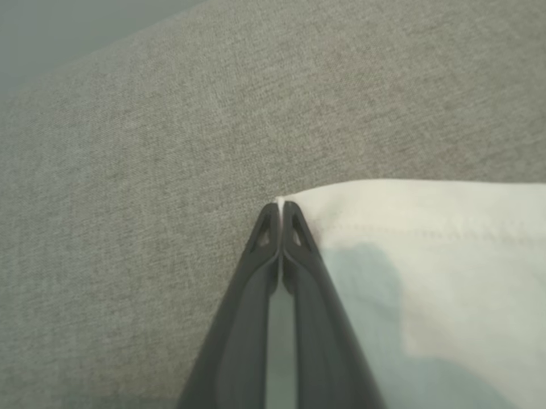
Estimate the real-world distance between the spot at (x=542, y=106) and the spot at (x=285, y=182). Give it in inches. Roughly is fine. 4 in
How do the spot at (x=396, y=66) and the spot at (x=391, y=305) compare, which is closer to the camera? the spot at (x=391, y=305)
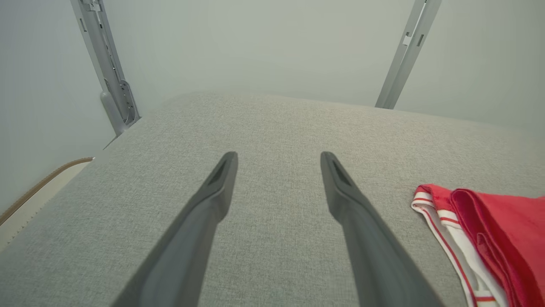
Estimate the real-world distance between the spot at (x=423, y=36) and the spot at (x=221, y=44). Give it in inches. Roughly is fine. 25 in
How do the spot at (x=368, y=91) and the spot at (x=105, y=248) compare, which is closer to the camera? the spot at (x=105, y=248)
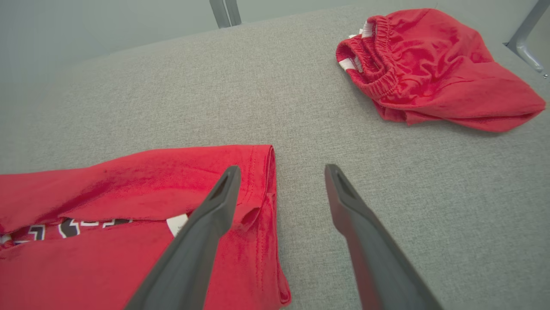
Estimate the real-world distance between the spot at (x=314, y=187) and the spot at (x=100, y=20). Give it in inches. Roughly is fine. 31 in
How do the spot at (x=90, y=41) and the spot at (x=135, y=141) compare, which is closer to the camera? the spot at (x=135, y=141)
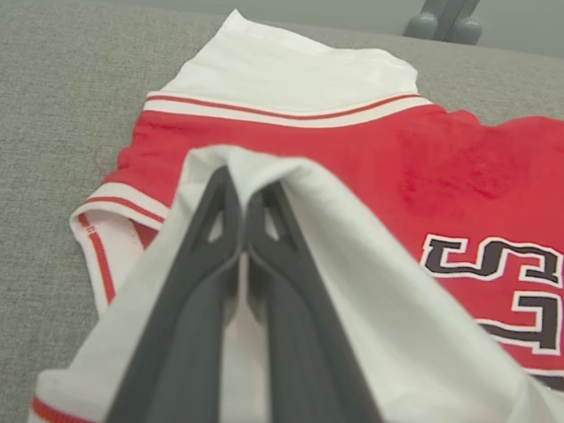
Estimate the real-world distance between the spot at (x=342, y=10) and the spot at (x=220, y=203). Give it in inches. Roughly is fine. 24 in
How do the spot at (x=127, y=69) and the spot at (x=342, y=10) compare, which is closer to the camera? the spot at (x=127, y=69)
